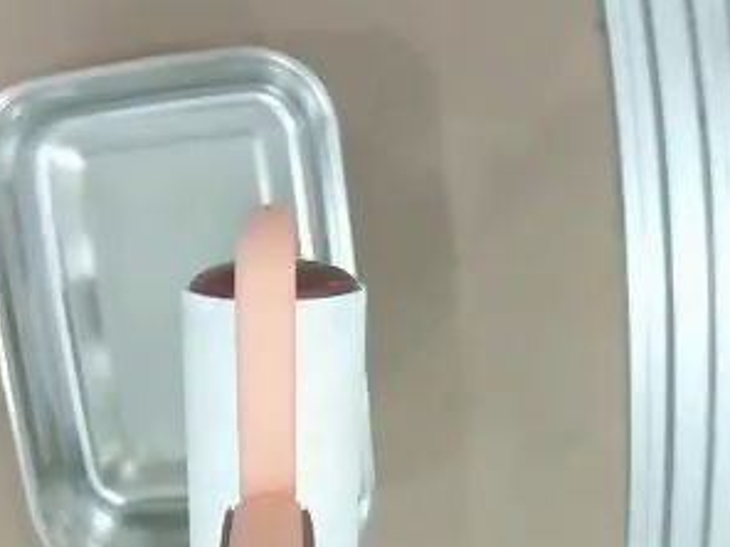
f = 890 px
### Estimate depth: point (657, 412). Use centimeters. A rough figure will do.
About 54 centimeters from the camera.

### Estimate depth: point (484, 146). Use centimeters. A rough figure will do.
About 36 centimeters from the camera.

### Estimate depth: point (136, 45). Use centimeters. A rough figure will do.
About 34 centimeters from the camera.

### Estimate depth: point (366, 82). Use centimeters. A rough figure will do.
About 35 centimeters from the camera.

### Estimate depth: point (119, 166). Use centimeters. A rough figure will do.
About 35 centimeters from the camera.

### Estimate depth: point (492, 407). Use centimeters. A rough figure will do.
About 37 centimeters from the camera.

